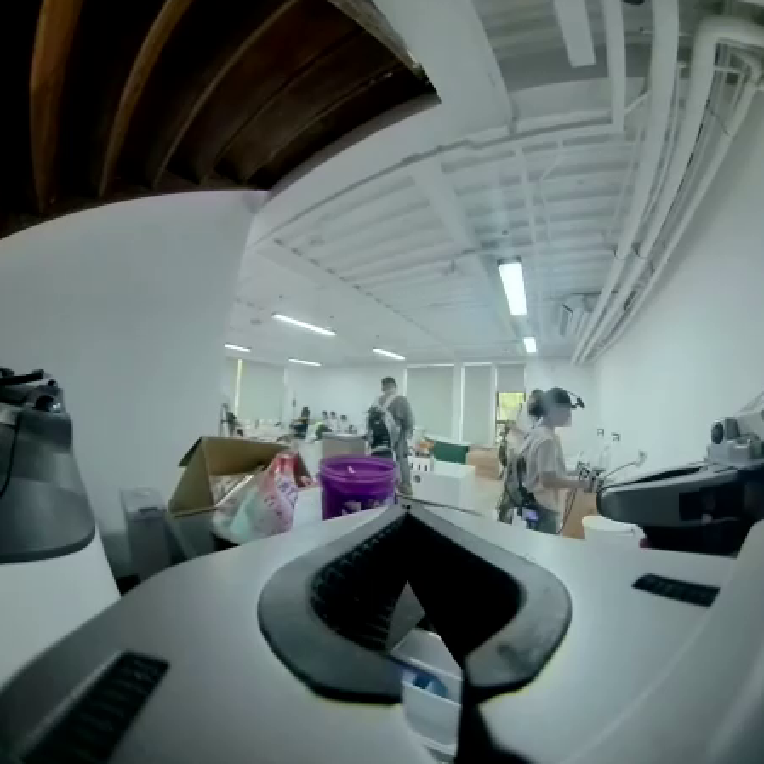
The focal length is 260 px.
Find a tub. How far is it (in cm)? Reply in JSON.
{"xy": [358, 487], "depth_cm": 43.2}
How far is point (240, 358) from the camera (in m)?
4.46
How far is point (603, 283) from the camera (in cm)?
242.6
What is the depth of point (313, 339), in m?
4.64
